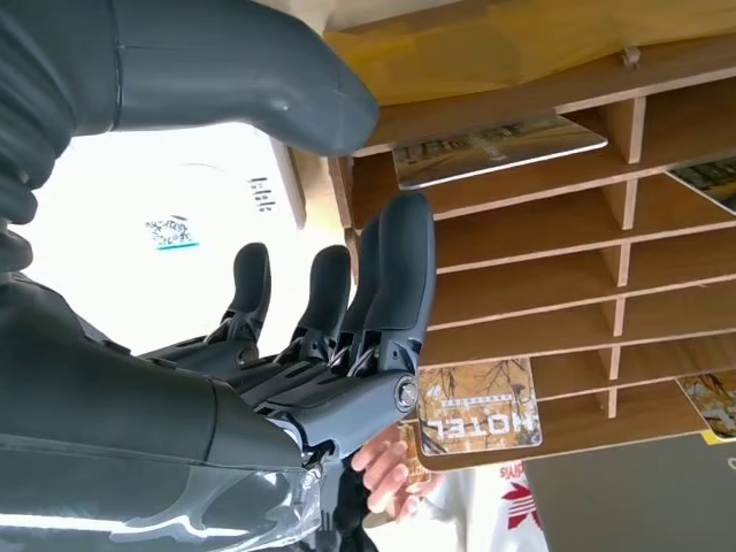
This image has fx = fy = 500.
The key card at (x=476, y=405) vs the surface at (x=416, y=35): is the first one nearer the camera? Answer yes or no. no
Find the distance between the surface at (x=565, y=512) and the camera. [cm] about 35.6 cm
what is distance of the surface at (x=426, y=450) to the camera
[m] about 0.220 m
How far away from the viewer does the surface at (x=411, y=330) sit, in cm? about 13.5 cm
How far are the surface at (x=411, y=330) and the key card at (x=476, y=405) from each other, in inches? about 4.1 in
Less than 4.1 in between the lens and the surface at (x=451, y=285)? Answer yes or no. no
